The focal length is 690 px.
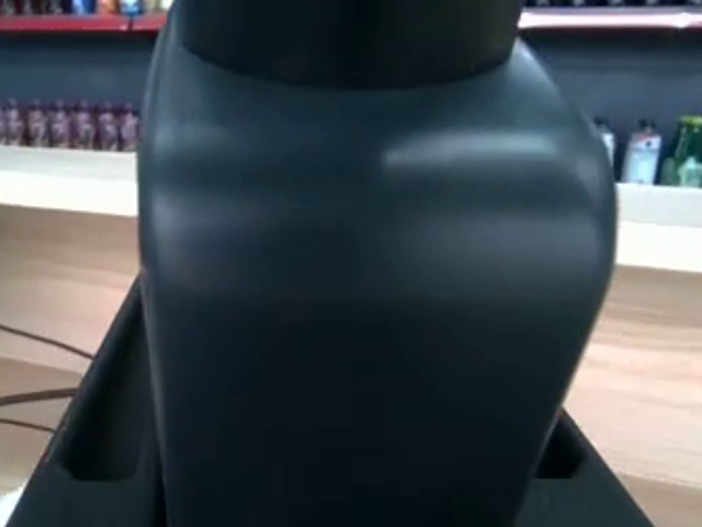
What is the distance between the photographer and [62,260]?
49.8 centimetres

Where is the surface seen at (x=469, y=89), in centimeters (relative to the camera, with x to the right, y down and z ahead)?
(0.9, -1.4, 5.8)

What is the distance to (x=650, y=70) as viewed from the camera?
176.8 cm

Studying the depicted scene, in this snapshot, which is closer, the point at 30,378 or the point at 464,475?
the point at 464,475

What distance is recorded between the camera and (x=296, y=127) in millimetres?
53

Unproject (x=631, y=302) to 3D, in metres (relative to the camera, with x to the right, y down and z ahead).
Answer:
(0.161, 0.024, 0.433)

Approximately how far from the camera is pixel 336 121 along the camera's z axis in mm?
54

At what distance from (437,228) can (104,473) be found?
5.6 cm

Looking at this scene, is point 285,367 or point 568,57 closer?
point 285,367

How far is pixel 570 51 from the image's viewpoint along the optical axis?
1774mm

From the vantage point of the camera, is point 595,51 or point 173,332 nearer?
point 173,332

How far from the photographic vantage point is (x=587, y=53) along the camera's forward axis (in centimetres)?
177.2

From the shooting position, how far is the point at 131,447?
0.09 metres

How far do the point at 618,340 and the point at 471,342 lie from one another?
412 mm

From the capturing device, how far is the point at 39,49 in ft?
6.26

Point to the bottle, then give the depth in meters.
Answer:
(378,283), 0.053 meters

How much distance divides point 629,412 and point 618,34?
1509mm
